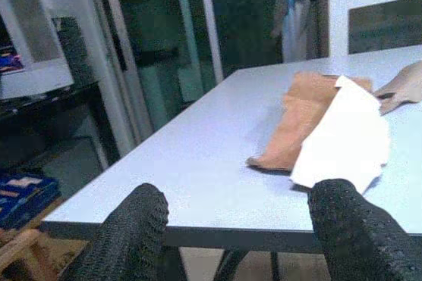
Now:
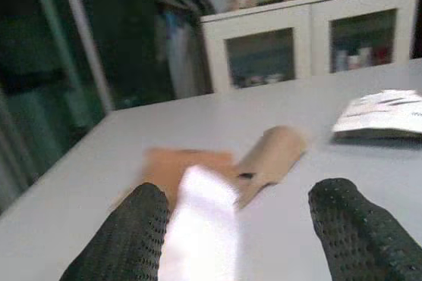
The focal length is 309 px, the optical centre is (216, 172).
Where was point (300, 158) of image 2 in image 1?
out of view
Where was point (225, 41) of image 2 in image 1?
[349, 11]
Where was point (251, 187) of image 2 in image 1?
[391, 102]
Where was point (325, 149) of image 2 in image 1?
out of view
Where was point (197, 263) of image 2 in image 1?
[358, 127]
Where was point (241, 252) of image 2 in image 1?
[390, 134]
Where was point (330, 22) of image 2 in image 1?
out of view
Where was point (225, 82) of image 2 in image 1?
[341, 54]
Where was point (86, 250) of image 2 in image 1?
on the gripper
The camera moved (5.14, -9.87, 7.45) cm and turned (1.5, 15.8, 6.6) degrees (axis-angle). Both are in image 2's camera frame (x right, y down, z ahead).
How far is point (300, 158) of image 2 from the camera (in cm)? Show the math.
In image 1: out of view, so can't triangulate
Depth by eye ~ 35.5 cm
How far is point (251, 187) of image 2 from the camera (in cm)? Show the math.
In image 1: (391, 102)
Lens distortion: small
Corrected for the turn = (391, 102) rotated by (-1.5, -15.8, -6.6) degrees = (284, 104)
Shift in y = 104 - 187 = -83 px
Pixels from centre = 104 - 172 = -68 px
Depth = (focal length * move down - pixels from centre * move ahead) / shift = (309 * (-9.87) - (-68) * 7.45) / (-83) = (-3049.83 - (-506.6)) / (-83) = -2543.23 / (-83) = 30.6 cm
